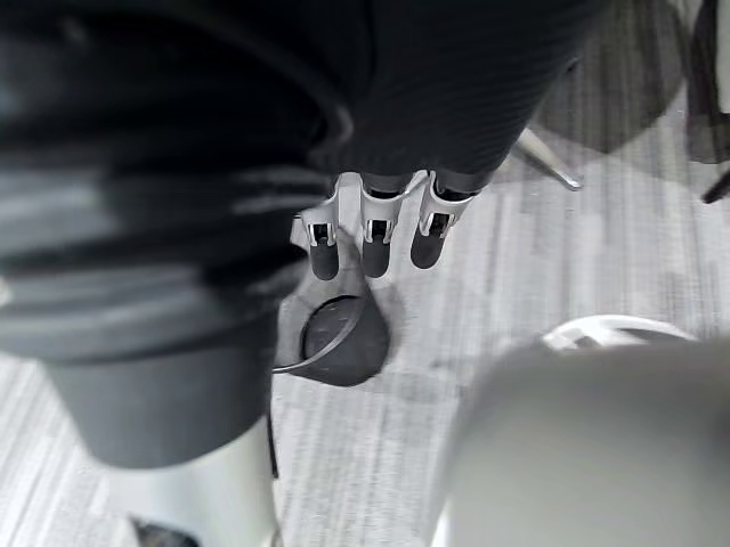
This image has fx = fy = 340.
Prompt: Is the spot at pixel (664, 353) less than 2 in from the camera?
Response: Nope.

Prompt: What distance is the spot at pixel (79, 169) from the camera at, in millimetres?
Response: Approx. 43 mm.

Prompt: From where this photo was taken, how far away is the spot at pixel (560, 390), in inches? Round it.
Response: Approx. 4 in.

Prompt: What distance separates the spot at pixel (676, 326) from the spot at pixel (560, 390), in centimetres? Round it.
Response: Approx. 55 cm.

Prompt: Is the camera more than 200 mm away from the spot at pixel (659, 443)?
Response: Nope.

